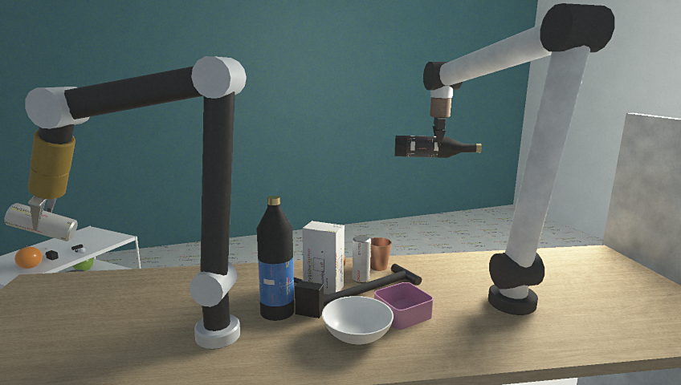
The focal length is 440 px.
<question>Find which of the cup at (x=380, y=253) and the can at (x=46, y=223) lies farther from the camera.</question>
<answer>The cup.</answer>
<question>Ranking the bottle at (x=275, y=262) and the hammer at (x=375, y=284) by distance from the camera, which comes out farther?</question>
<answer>The hammer.</answer>
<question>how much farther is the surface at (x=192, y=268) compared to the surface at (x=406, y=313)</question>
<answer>12.7 inches.</answer>
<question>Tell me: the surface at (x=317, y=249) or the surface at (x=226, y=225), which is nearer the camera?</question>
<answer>The surface at (x=226, y=225).</answer>
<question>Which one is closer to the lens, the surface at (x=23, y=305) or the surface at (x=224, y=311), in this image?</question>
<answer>The surface at (x=224, y=311).</answer>
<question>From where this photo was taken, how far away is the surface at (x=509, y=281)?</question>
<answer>43.7 inches.</answer>
